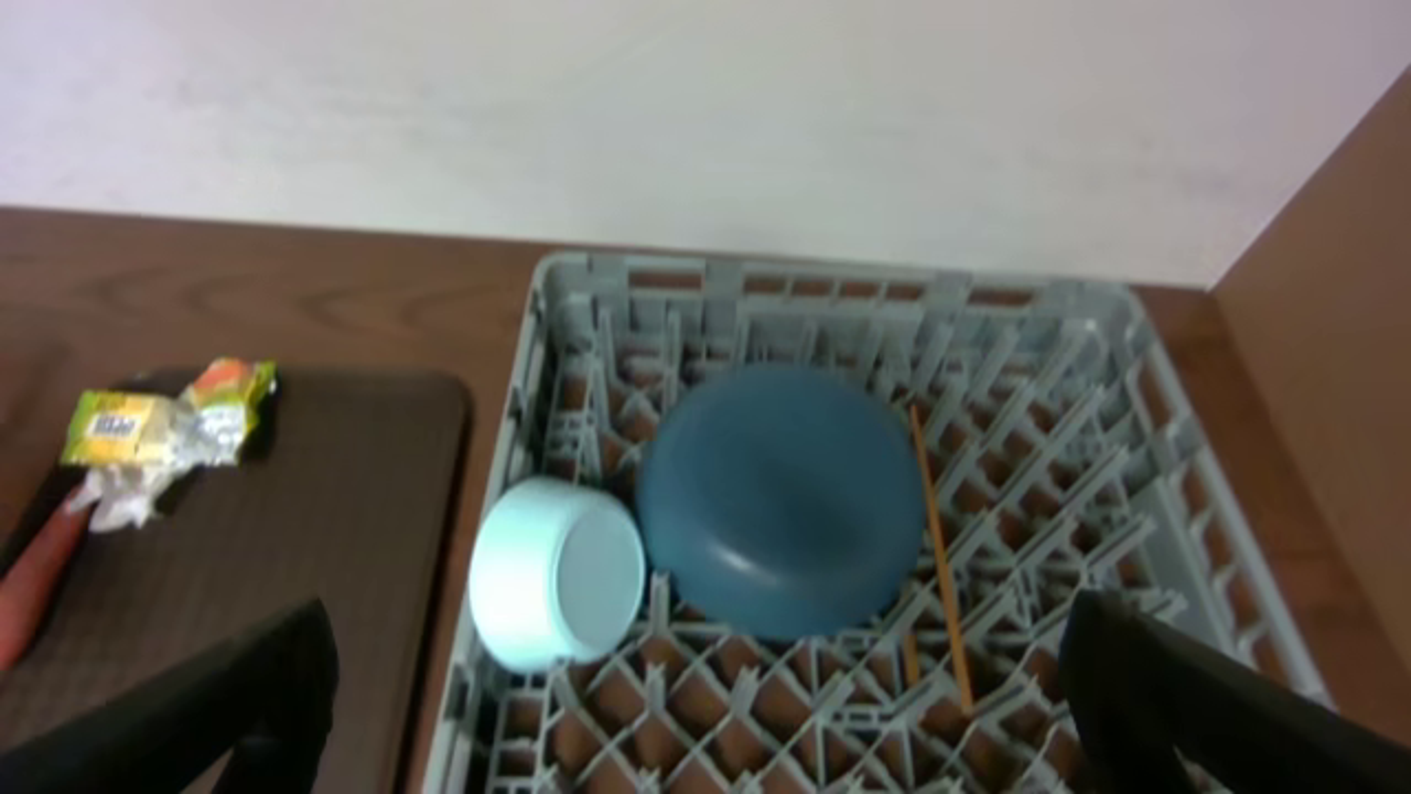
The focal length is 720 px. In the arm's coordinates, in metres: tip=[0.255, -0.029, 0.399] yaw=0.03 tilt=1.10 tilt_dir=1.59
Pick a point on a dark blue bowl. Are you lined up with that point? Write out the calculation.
Dark blue bowl: pixel (781, 497)
Spot straight below the gripper: below the image
Error right in the image ~ 0.058 m
Error up in the image ~ 0.196 m
Image right, in the arm's axes = (cos(yaw), sin(yaw)) = (cos(0.03), sin(0.03)) = (1.000, 0.030)
Image up, in the arm's axes = (-sin(yaw), cos(yaw)) = (-0.030, 1.000)
Move = error right * image right + error up * image up = 0.058 * (1.000, 0.030) + 0.196 * (-0.030, 1.000) = (0.052, 0.198) m
Target = tip + move = (0.255, -0.029) + (0.052, 0.198) = (0.307, 0.169) m
Distance to move = sqrt(0.052**2 + 0.198**2) = 0.205 m
Lined up (within 0.02 m)? 0.205 >= 0.02, so no
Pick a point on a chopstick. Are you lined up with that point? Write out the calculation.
Chopstick: pixel (962, 680)
Spot straight below the gripper: below the image
Error right in the image ~ 0.181 m
Error up in the image ~ 0.112 m
Image right, in the arm's axes = (cos(yaw), sin(yaw)) = (cos(0.03), sin(0.03)) = (1.000, 0.030)
Image up, in the arm's axes = (-sin(yaw), cos(yaw)) = (-0.030, 1.000)
Move = error right * image right + error up * image up = 0.181 * (1.000, 0.030) + 0.112 * (-0.030, 1.000) = (0.178, 0.117) m
Target = tip + move = (0.255, -0.029) + (0.178, 0.117) = (0.433, 0.088) m
Distance to move = sqrt(0.178**2 + 0.117**2) = 0.213 m
Lined up (within 0.02 m)? 0.213 >= 0.02, so no
